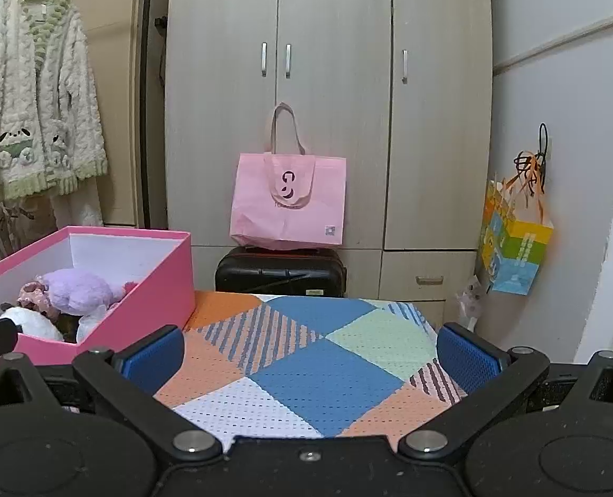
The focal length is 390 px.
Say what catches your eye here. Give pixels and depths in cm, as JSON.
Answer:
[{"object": "pink tote bag", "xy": [290, 202], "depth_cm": 108.7}, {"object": "table", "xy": [327, 363], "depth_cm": 42.4}, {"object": "wardrobe", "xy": [331, 74], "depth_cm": 109.1}, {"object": "box", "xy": [141, 289], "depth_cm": 34.4}, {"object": "colourful bag", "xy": [517, 236], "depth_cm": 80.7}, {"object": "black suitcase", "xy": [282, 271], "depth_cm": 104.9}]

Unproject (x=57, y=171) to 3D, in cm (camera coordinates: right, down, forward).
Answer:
(-76.4, -23.3, 101.6)

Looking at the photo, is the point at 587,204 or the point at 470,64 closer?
the point at 587,204

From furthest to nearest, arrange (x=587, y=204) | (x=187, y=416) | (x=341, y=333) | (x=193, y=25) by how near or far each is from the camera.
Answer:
(x=193, y=25)
(x=587, y=204)
(x=341, y=333)
(x=187, y=416)

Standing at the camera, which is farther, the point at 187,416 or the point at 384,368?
the point at 384,368

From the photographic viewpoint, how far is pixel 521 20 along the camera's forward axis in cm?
89.5

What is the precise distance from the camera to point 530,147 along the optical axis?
923mm

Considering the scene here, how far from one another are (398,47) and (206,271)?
0.946 m

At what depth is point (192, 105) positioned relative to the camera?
1112mm

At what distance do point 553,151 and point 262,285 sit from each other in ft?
2.718

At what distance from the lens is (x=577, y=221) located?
691mm

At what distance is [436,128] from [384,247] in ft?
1.379

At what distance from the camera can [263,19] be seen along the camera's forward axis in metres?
1.034

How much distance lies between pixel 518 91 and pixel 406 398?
1021 millimetres

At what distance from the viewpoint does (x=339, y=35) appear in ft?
3.455

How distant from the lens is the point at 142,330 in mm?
344

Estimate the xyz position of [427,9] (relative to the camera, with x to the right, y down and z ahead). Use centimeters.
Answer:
(37.7, -74.5, 102.1)

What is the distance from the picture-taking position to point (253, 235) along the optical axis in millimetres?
1080
